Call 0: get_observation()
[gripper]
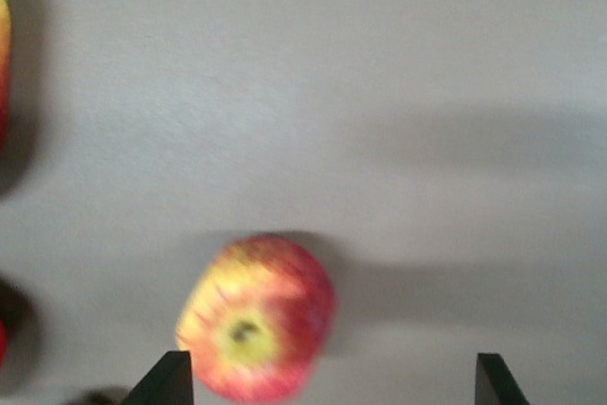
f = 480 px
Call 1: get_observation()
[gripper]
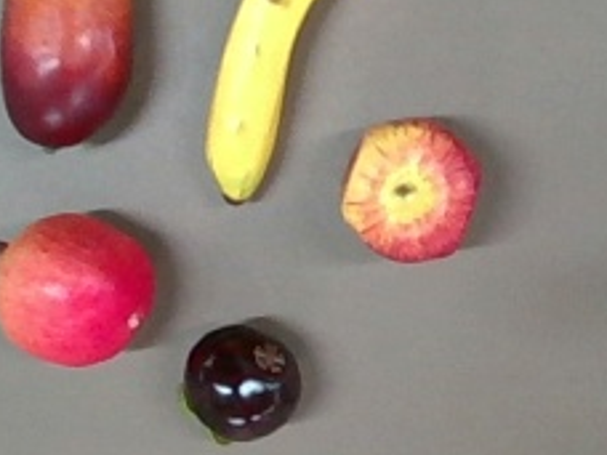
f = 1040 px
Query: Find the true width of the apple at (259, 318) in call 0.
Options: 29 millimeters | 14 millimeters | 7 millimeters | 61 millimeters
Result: 61 millimeters
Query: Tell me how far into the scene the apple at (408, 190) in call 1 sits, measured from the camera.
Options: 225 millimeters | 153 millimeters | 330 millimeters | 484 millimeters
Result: 484 millimeters
